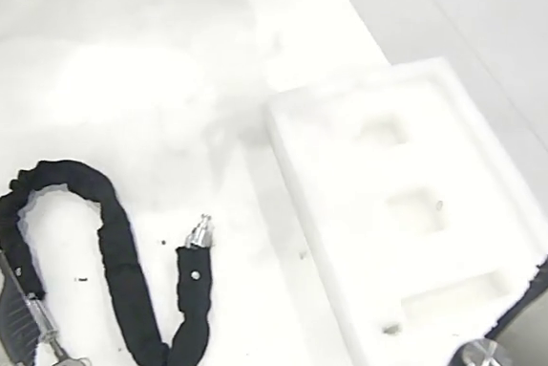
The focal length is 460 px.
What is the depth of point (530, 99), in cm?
124.4
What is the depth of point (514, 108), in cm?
123.4
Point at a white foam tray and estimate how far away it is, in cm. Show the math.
Pixel: (423, 226)
Endpoints: (314, 254), (521, 176)
Span in pixels = √((521 − 314)² + (254 − 176)²) = 221 px
Real span ≈ 21.6 cm
Distance = focal length × real span / span in pixels = 460 × 21.6 / 221 = 45.0 cm
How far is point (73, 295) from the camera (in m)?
0.42
